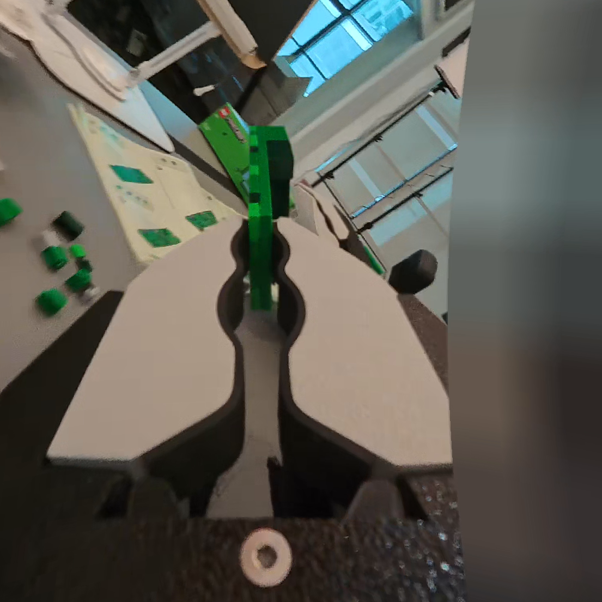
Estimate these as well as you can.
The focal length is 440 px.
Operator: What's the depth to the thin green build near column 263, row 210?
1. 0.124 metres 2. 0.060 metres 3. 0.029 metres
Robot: 1
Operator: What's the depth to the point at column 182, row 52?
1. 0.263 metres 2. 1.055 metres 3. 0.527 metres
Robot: 3
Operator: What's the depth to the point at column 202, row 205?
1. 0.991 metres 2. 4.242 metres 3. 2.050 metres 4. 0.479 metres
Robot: 4
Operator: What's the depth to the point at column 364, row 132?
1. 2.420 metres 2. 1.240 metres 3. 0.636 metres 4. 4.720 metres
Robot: 4
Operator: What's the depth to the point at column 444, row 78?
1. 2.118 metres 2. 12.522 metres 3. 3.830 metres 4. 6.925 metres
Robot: 1
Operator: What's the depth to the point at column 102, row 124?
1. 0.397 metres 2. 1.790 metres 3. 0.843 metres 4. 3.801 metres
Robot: 1
